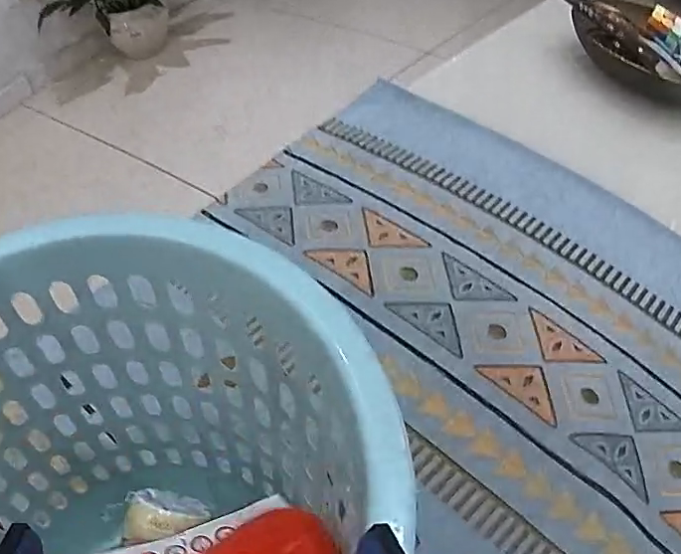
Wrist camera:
(1) Please determine how far apart point (x=71, y=546) and point (x=9, y=228) are. Give it in centimetres. Round it.
Solution: 113 cm
(2) i need the depth for point (x=9, y=228)
Give it in centimetres. Round it.
Solution: 126 cm
(3) I'd like to know which is nearer the camera: point (x=71, y=546) or point (x=79, y=268).
Solution: point (x=79, y=268)
